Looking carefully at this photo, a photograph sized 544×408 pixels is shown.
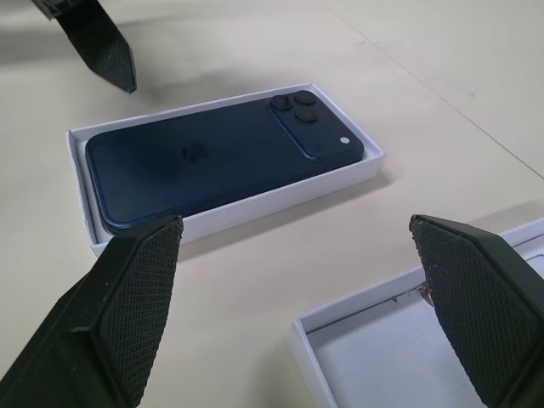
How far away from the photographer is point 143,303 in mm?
71

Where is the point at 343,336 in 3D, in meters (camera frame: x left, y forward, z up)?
(-0.034, 0.149, -0.060)

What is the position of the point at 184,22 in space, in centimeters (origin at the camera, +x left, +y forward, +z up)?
(8.9, 35.0, 19.0)

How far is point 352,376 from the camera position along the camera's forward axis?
0.139 meters

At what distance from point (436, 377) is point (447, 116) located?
203 millimetres

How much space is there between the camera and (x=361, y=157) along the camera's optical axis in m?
0.215

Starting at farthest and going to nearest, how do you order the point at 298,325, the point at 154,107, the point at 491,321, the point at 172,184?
the point at 154,107 > the point at 172,184 > the point at 298,325 > the point at 491,321

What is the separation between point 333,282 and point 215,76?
8.04 inches

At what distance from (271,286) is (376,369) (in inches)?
2.29

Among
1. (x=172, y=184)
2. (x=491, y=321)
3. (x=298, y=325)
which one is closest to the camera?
(x=491, y=321)

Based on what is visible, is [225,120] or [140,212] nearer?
[140,212]

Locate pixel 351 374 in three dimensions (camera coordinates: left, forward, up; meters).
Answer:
(-0.035, 0.140, -0.072)

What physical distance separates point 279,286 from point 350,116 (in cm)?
15.3

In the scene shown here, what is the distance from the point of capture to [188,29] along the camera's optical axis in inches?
13.41

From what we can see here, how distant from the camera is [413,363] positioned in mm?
143

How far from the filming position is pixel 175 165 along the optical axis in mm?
189

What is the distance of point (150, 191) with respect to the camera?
0.578ft

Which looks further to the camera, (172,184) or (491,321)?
(172,184)

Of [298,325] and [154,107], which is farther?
[154,107]

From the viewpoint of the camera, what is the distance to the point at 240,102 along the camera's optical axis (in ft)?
0.769

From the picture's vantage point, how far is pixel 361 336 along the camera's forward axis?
150mm

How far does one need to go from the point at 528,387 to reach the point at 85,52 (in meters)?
0.248

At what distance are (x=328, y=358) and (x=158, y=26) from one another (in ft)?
1.136
